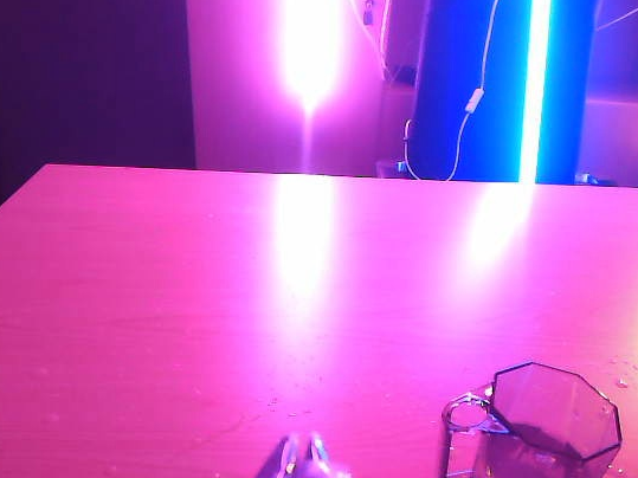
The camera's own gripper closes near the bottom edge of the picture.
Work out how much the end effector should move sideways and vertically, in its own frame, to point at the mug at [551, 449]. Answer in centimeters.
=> Right 12.1 cm / down 17.4 cm
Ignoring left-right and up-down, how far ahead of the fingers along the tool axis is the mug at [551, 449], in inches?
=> 5.9 in
